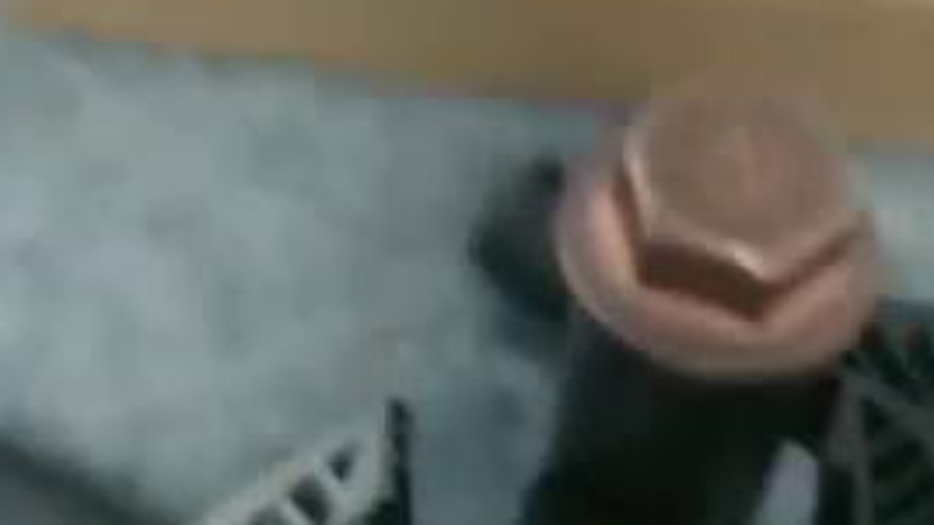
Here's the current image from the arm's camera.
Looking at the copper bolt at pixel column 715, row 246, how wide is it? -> From the image, the width of the copper bolt at pixel column 715, row 246 is estimated at 0.9 inches.
